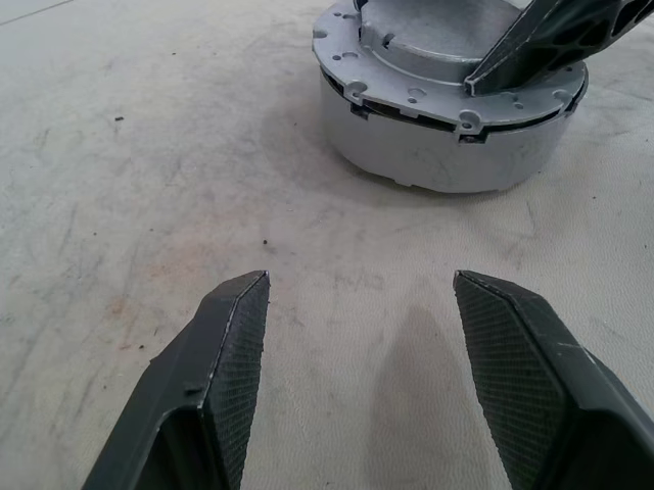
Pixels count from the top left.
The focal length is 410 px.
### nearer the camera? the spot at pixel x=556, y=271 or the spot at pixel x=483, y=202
The spot at pixel x=556, y=271

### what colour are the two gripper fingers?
black

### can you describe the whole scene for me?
two dark gripper fingers with textured inner faces reach in from the bottom of the view, open with nothing between them. past them, near the top, a round grey mechanical part with a notched rim and a dark piece attached sits on a pale surface. the surface is scuffed, with small dark specks and a faint reddish stain.

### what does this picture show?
an open robot gripper over a pale, scuffed surface with a round grey mechanical part resting ahead of it.

